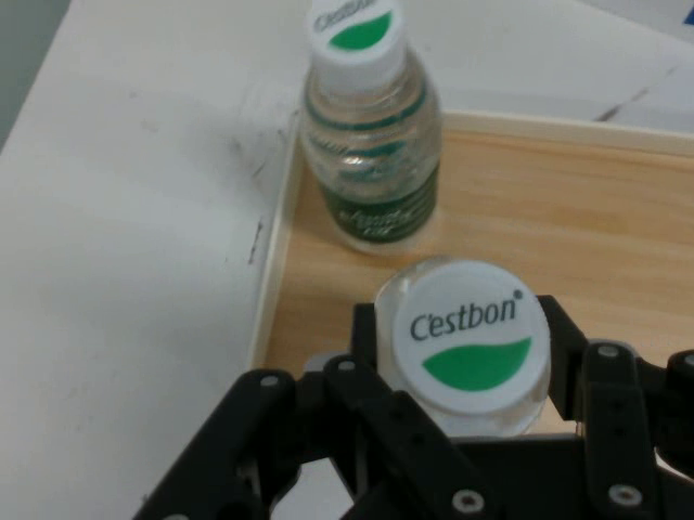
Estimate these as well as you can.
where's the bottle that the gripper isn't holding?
it's standing in the corner of the shallow wooden tray.

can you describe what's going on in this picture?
a black robotic gripper has its fingers around a bottle with a white cap and a green leaf logo. another similar bottle stands nearby in a shallow tray, which sits on a scuffed white surface.

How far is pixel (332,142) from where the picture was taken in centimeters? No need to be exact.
26 cm

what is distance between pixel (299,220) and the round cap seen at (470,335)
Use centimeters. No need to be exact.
24 cm

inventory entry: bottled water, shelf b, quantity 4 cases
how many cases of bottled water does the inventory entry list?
it lists 4 cases.

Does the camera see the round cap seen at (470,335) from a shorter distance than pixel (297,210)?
Yes

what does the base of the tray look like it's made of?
it looks like light-coloured wood, or something with a wood-grain finish.

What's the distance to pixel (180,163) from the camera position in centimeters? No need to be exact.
42 cm

